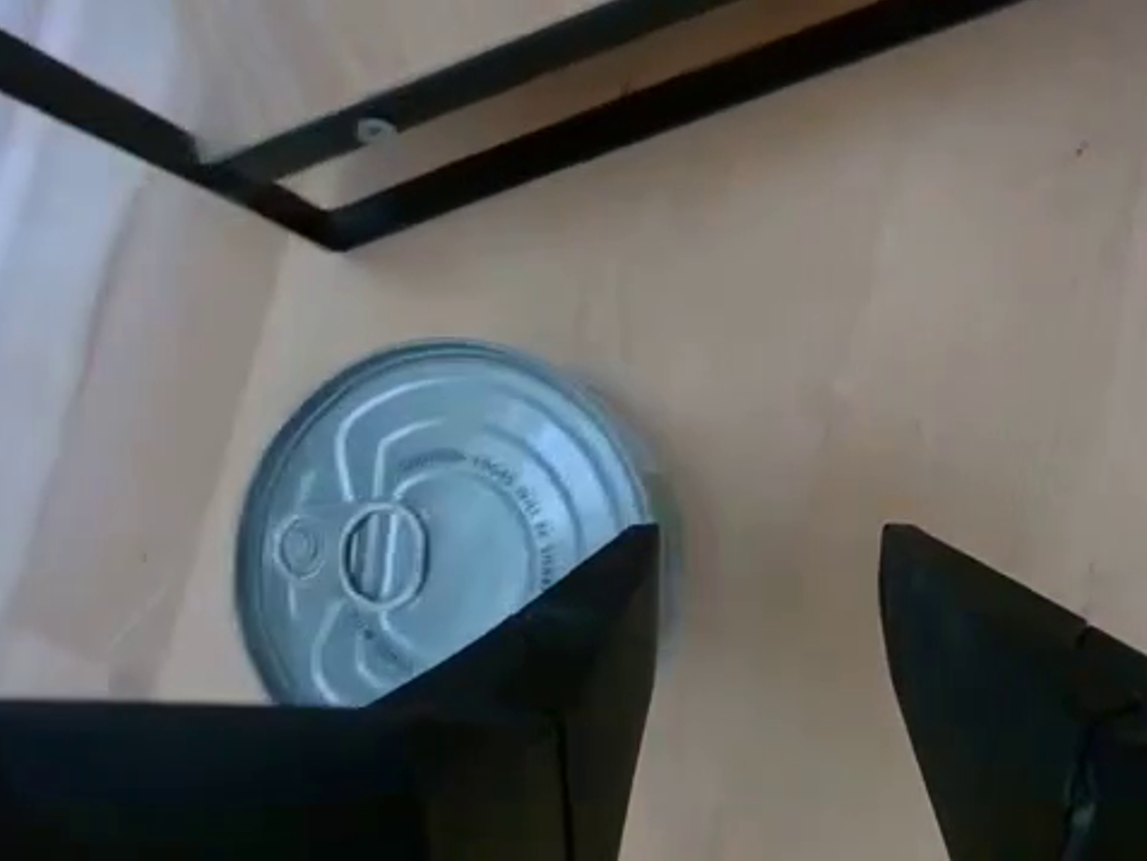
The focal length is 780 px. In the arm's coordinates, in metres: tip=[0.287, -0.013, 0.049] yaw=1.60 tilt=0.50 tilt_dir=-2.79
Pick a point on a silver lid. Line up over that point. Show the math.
Silver lid: pixel (448, 479)
Where the gripper would land: (788, 558)
Gap right in the picture: about -0.063 m
Gap up in the picture: about 0.016 m
Picture right, in the arm's axes = (cos(yaw), sin(yaw)) = (cos(1.60), sin(1.60)) = (-0.029, 1.000)
Picture up, in the arm's axes = (-sin(yaw), cos(yaw)) = (-1.000, -0.029)
Move = gap right * picture right + gap up * picture up = -0.063 * (-0.029, 1.000) + 0.016 * (-1.000, -0.029) = (-0.014, -0.063) m
Goal = tip + move = (0.287, -0.013) + (-0.014, -0.063) = (0.273, -0.076) m
Length of the move = sqrt((-0.014)^2 + (-0.063)^2) = 0.065 m
Lined up to begin with (within 0.02 m)? 0.065 >= 0.02, so no
